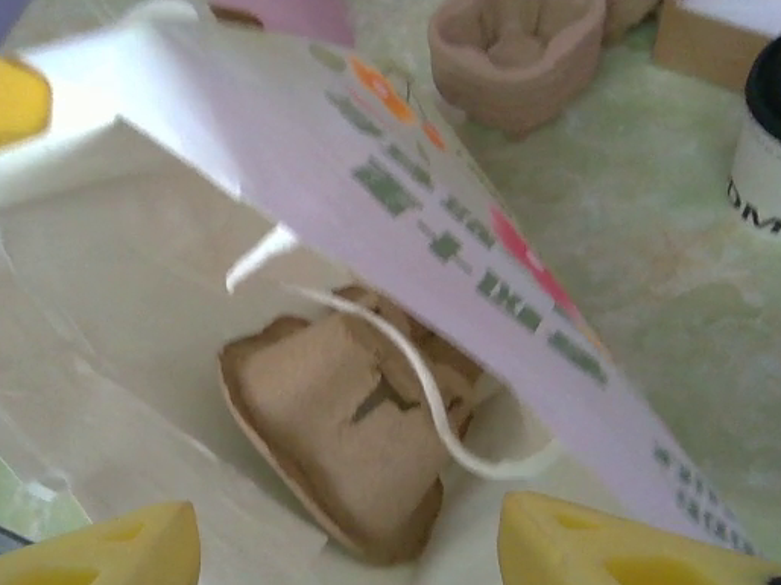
* **in-plane offset from the gripper axis to the white bag located at x=213, y=157:** left: 2.7 centimetres, then up: 4.6 centimetres
